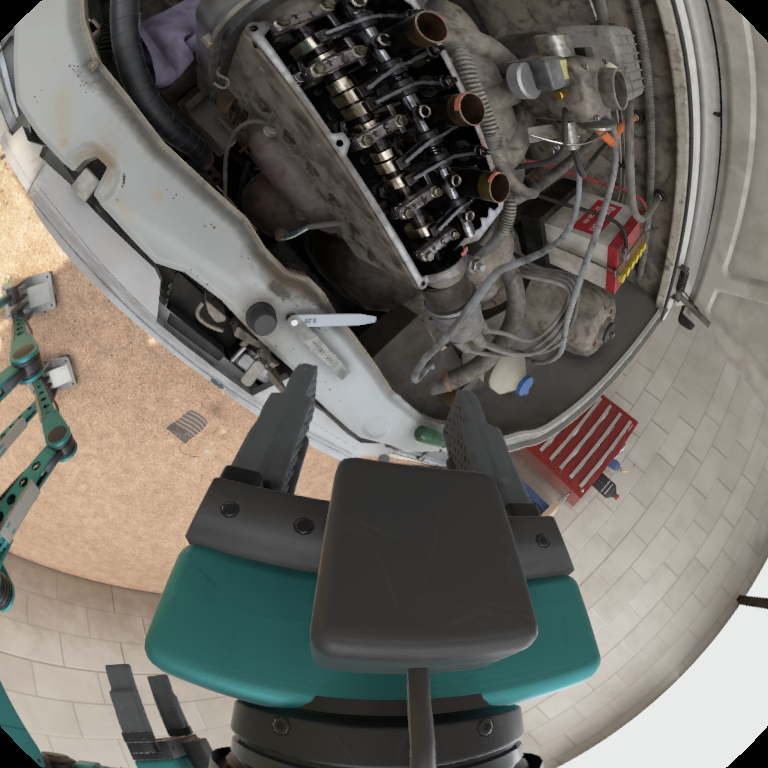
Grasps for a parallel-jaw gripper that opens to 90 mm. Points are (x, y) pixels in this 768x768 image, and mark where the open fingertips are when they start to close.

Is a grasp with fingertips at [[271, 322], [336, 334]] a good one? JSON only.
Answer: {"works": false, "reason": "blocked"}

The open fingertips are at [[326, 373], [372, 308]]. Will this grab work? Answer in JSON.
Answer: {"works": true}

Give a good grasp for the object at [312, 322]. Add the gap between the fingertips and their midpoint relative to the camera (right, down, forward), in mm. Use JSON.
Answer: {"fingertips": [[311, 372], [342, 297]], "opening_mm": 89, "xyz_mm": [-60, -49, 313]}

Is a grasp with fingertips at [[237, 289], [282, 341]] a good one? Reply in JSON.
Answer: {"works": true}

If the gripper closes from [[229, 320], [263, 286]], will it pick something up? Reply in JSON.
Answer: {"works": false, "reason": "slips"}

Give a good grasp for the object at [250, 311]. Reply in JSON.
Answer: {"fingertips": [[238, 328], [283, 304]]}

